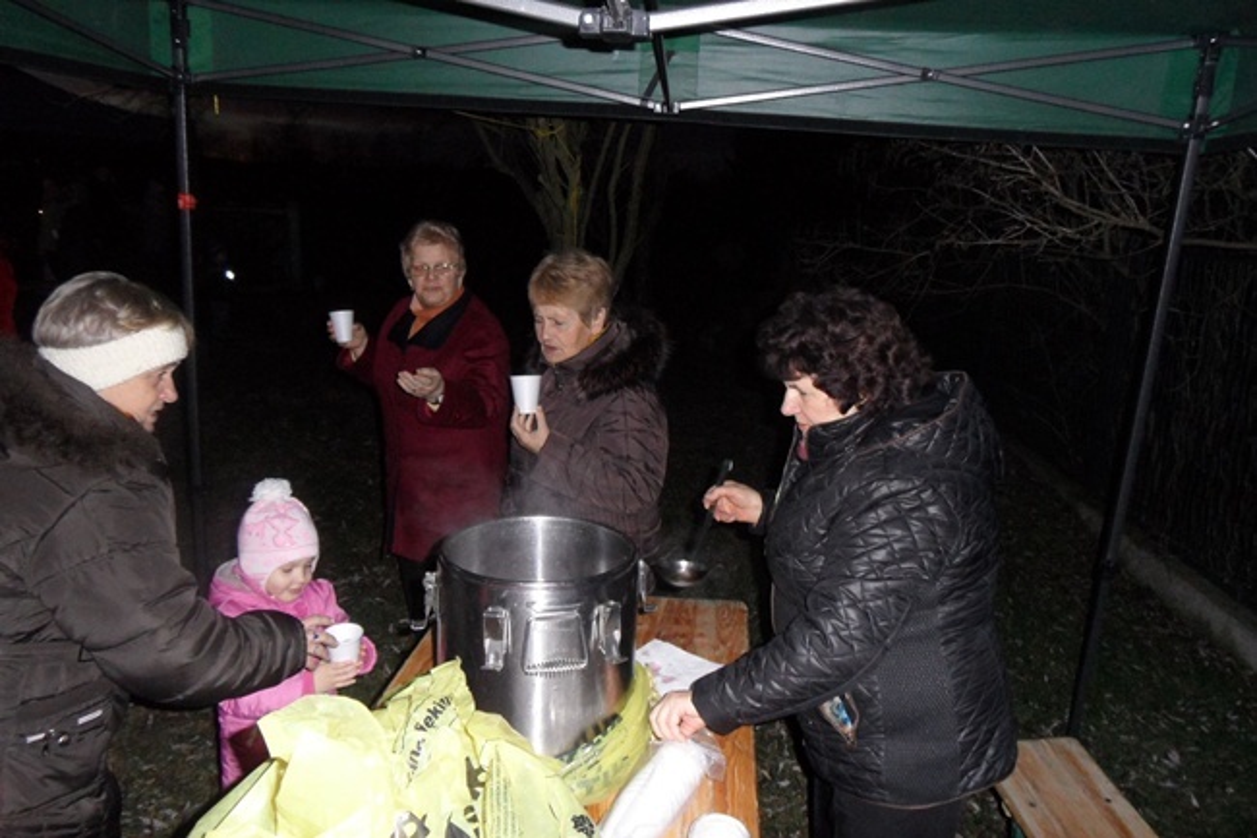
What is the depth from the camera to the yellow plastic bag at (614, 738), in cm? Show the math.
Edge pixels: (655, 691), (574, 796)
Real size parallel to the image plane ≈ 26.6 cm
Apparent size = √((655 − 574)² + (796 − 691)²) = 133 px
Focal length ≈ 880 px
Distance from the camera = focal length × real size ÷ apparent size = 880 × 26.6 ÷ 133 = 176.0 cm
